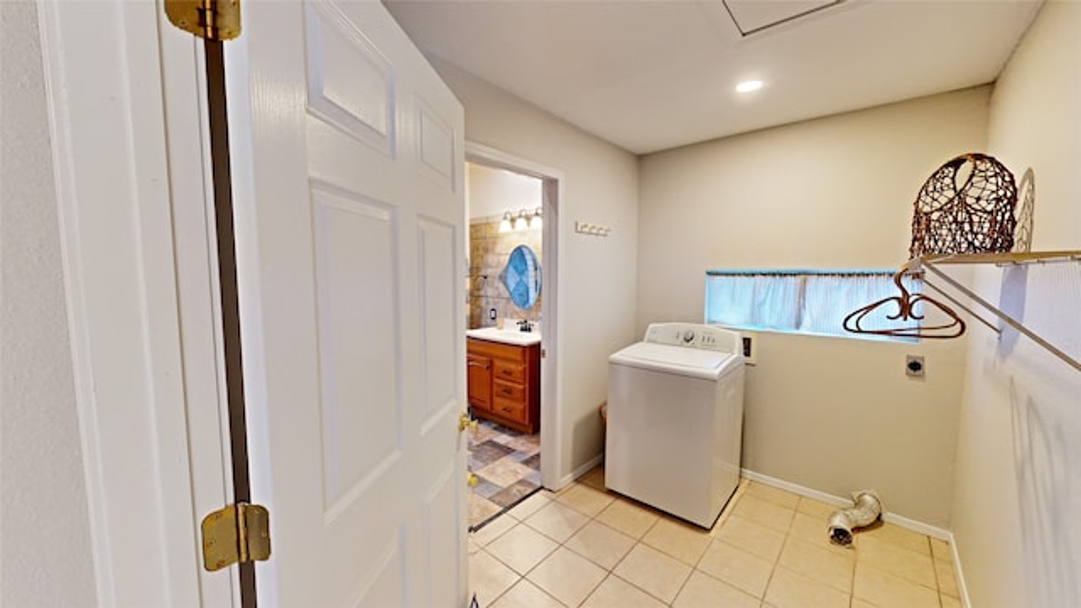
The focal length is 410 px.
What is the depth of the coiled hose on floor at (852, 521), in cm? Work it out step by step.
Opposite edges: (829, 538), (880, 499)
Actual span ≈ 34.8 cm
Span in pixels = sqrt((880 - 829)^2 + (538 - 499)^2) = 64 px
Distance = focal length * actual span / span in pixels = 410 * 34.8 / 64 = 222.9 cm
